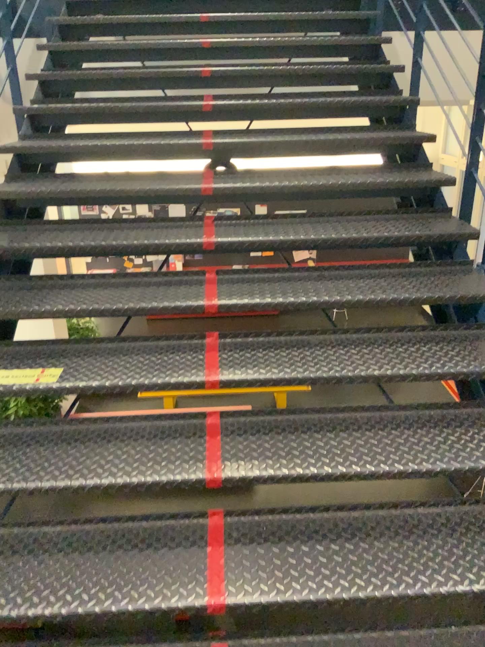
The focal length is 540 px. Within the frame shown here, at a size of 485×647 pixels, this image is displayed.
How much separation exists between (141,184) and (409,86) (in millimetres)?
1676

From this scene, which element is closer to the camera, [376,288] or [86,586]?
[86,586]

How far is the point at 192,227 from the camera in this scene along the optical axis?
7.84 ft

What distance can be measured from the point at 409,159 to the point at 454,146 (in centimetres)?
23

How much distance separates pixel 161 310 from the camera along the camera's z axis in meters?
2.16

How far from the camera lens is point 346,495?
5.52ft

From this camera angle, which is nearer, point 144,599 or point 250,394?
point 144,599

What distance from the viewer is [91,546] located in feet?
5.25

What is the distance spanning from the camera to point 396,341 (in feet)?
6.68

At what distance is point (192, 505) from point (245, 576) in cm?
30

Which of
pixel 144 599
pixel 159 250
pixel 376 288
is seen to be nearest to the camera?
pixel 144 599

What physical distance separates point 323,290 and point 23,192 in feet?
4.77

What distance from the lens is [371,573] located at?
4.85 ft

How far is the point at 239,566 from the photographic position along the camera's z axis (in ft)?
4.94

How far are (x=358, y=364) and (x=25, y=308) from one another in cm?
135

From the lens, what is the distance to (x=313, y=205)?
8.32 ft

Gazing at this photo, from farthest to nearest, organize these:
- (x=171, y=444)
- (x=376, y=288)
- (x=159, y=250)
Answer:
1. (x=159, y=250)
2. (x=376, y=288)
3. (x=171, y=444)

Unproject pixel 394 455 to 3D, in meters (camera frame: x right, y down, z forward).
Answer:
(0.48, 0.44, 1.71)

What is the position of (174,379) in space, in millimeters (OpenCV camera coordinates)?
(-231, 215, 1849)

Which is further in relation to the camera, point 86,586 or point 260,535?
point 260,535

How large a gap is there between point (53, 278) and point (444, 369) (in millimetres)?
1576

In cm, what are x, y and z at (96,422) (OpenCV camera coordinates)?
(-51, 37, 188)

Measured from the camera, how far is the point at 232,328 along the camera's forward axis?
214cm
